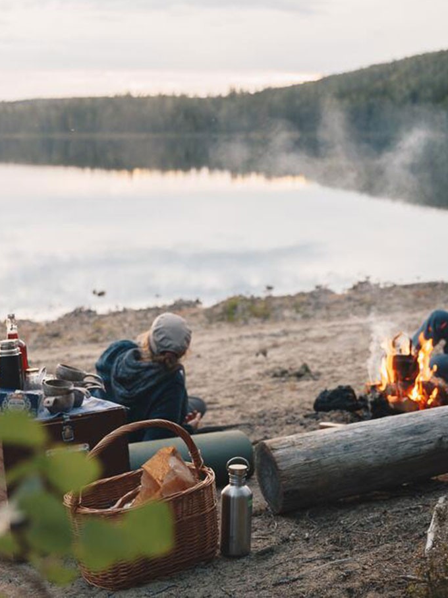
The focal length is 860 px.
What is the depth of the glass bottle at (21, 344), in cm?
501.2
